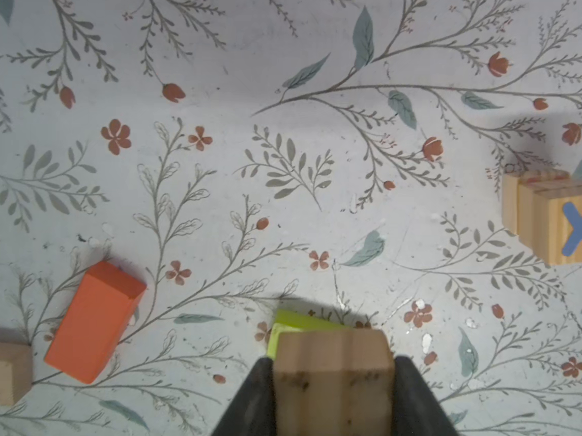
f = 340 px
> fingertips to the lime green bar seen at (289, 321), forward component along the approach axis only?
0.082 m
> how far do I still have to push forward to be even with the orange bar seen at (109, 291)
0.083 m
> How far apart sideways are the gripper tips and the orange bar seen at (109, 291), and in what direction?
Left: 0.123 m
> Would the gripper have to move left or right to meet the lime green bar seen at (289, 321)?
Left
